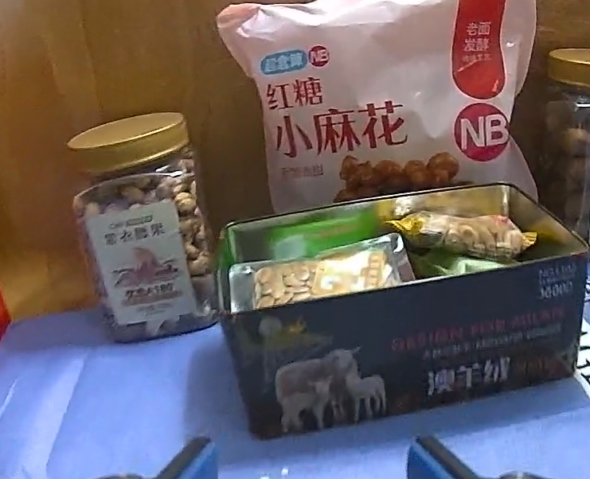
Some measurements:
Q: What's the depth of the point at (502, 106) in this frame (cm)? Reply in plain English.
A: The point at (502, 106) sits 40.9 centimetres from the camera.
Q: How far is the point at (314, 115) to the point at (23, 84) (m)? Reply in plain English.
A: In the real scene, the point at (314, 115) and the point at (23, 84) are separated by 0.242 metres, point to point.
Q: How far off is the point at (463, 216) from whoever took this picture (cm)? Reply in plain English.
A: Measured from the camera, the point at (463, 216) is 37.1 centimetres away.
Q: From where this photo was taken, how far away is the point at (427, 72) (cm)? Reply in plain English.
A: The point at (427, 72) is at a depth of 40.8 centimetres.
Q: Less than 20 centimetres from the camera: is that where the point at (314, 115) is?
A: Nope
